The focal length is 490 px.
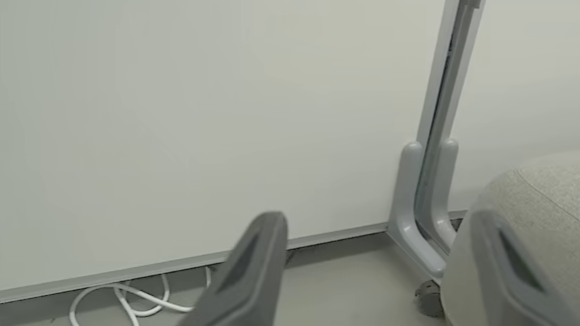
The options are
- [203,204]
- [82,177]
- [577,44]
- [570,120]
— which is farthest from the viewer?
[570,120]

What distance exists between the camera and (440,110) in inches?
31.90

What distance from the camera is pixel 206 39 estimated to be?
0.635 metres

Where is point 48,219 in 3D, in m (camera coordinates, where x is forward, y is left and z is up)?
(0.677, 0.296, -0.072)

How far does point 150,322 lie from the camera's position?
2.482ft

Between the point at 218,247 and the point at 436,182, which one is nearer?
the point at 218,247

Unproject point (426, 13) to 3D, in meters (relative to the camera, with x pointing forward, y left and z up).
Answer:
(0.712, -0.202, 0.222)

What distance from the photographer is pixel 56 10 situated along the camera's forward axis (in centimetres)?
57.6

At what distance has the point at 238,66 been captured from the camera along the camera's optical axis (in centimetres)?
66.3

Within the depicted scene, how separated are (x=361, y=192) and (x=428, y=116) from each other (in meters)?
0.172

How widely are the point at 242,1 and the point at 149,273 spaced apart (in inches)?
16.11

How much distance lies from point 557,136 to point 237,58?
2.209 ft

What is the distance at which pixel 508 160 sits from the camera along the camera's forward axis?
912 millimetres

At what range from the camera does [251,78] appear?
675mm

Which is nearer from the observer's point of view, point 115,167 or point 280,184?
point 115,167

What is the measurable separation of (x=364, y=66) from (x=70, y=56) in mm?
367

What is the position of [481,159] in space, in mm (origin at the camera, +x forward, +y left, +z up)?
(889, -364, 7)

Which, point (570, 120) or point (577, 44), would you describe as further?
point (570, 120)

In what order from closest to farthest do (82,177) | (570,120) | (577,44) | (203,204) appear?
1. (82,177)
2. (203,204)
3. (577,44)
4. (570,120)

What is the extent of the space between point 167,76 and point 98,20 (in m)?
0.093

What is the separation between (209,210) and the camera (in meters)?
0.748

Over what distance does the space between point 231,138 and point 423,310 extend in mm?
416

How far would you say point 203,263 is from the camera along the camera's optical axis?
785 mm
